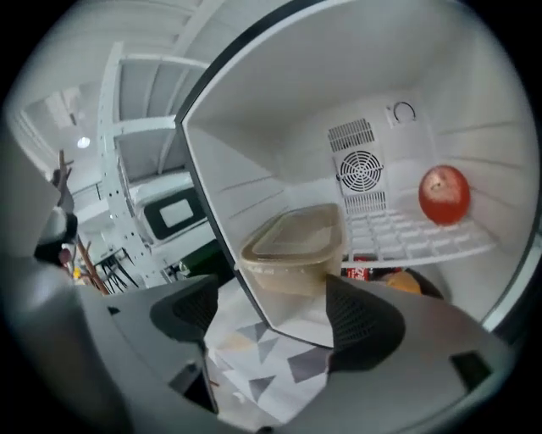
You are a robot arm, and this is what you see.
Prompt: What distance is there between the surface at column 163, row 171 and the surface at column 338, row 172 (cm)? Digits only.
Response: 103.9

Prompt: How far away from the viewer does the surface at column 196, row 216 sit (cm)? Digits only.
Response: 50.6

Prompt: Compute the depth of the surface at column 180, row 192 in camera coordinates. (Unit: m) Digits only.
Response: 0.461

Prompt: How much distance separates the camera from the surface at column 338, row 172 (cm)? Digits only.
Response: 24.2

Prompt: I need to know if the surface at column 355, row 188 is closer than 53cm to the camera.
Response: Yes

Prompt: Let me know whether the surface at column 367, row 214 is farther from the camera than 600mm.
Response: No

